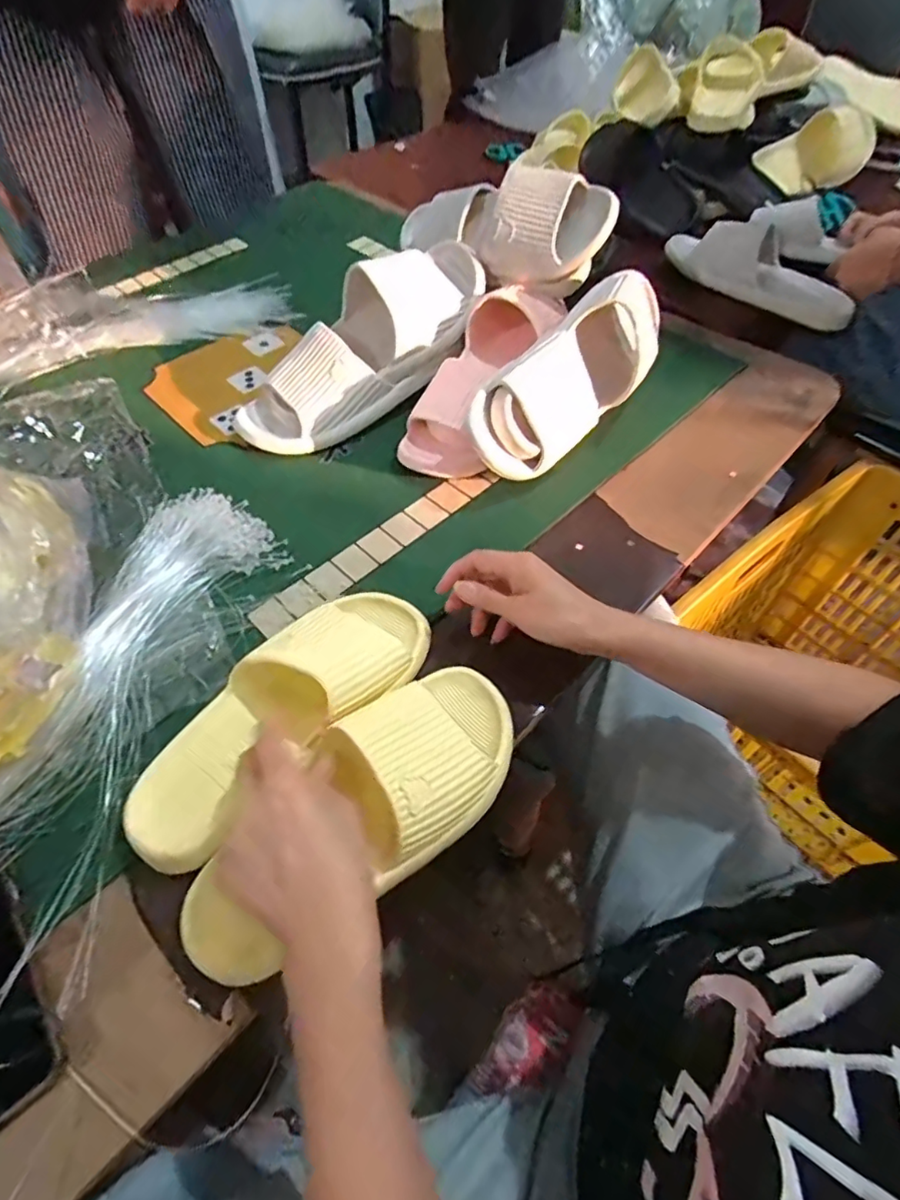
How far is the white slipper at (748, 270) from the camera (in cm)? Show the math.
Edge pixels: (667, 241), (851, 319)
Actual size across the view ≈ 26.9 cm
Size in pixels = √((851 - 667)² + (319 - 241)²) = 200 px
Focal length ≈ 570 px
Depth = focal length × actual size / size in pixels = 570 × 26.9 / 200 = 76.7 cm
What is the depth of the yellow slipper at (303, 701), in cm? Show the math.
Edge pixels: (129, 846), (404, 600)
Actual size across the view ≈ 27.2 cm
Size in pixels = √((404 - 129)² + (846 - 600)²) = 369 px
Depth = focal length × actual size / size in pixels = 570 × 27.2 / 369 = 42.0 cm
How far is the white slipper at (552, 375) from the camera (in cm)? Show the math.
Edge pixels: (480, 459), (657, 300)
Actual size across the view ≈ 24.3 cm
Size in pixels = √((657 - 480)² + (459 - 300)²) = 238 px
Depth = focal length × actual size / size in pixels = 570 × 24.3 / 238 = 58.2 cm
